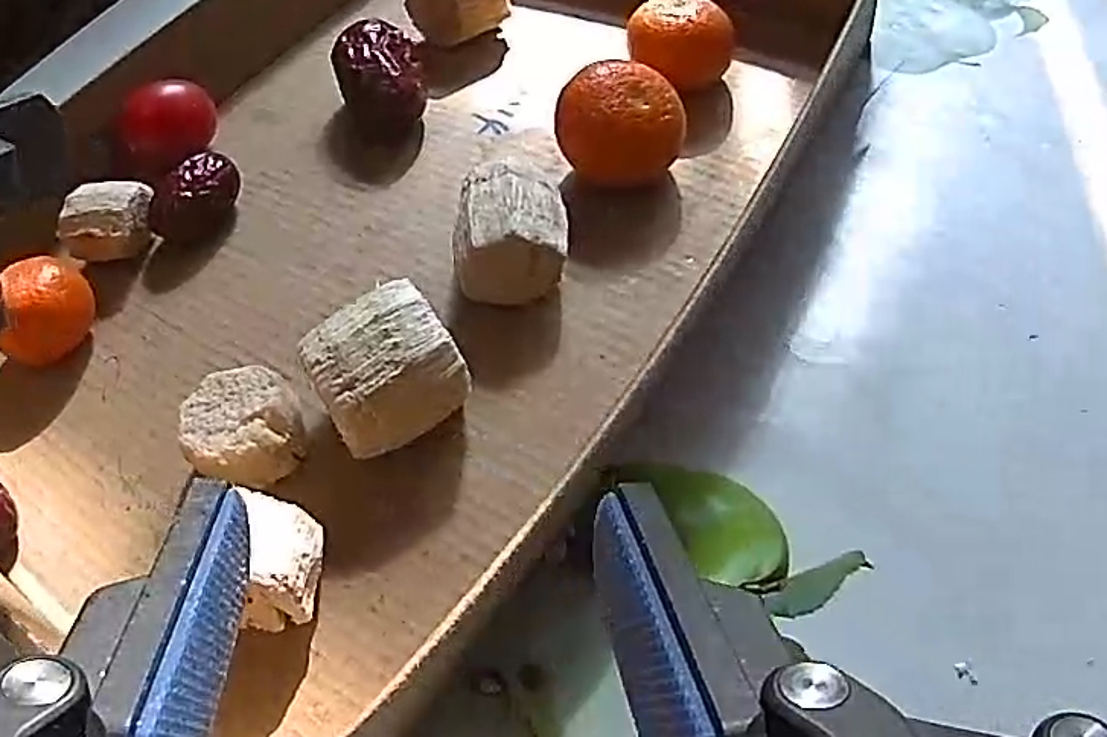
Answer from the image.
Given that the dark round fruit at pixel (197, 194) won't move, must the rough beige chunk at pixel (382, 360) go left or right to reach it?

Left.

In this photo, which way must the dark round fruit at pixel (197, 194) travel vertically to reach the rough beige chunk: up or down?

Down.

